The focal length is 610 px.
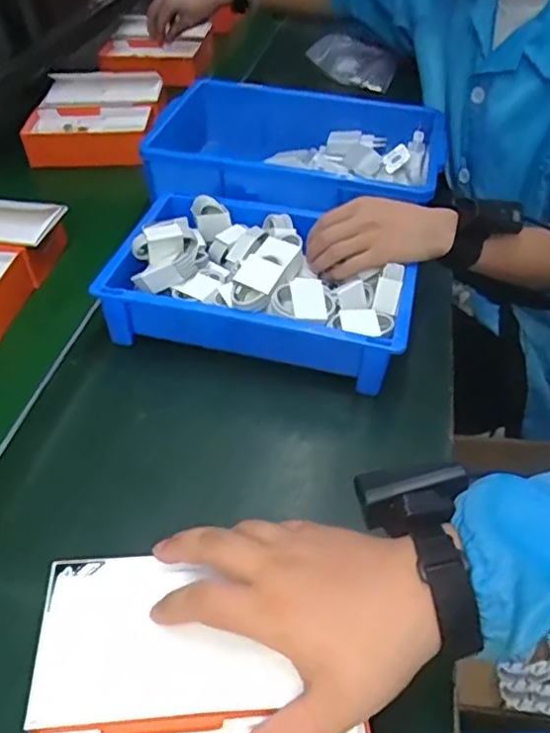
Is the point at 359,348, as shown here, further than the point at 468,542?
Yes

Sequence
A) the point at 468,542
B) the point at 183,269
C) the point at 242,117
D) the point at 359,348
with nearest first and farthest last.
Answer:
the point at 468,542
the point at 359,348
the point at 183,269
the point at 242,117

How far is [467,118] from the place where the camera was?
80.1 cm

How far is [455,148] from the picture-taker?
838 mm

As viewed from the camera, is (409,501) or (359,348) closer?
(409,501)

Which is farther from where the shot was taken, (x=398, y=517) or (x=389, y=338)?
(x=389, y=338)

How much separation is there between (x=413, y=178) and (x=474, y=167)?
81mm

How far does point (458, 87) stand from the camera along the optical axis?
2.637 ft

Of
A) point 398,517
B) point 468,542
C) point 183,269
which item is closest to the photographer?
point 468,542

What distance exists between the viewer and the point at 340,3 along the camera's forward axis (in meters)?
1.030

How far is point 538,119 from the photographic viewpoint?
2.301ft

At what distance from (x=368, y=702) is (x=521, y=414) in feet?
2.422

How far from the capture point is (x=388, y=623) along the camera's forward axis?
33.3 cm

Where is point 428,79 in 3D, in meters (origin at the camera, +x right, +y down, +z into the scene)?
(0.222, -0.415, 0.868)

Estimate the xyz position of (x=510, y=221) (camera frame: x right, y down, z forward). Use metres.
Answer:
(0.243, -0.150, 0.618)

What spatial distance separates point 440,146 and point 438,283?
30.9 cm

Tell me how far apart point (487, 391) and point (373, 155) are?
41.9 centimetres

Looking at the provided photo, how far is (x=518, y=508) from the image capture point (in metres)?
0.350

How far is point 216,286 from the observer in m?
0.615

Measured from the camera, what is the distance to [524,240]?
0.645 m

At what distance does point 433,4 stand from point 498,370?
53.4 centimetres

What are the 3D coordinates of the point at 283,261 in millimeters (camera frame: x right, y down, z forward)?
(8, -103, 592)

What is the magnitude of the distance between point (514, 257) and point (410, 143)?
0.325 m
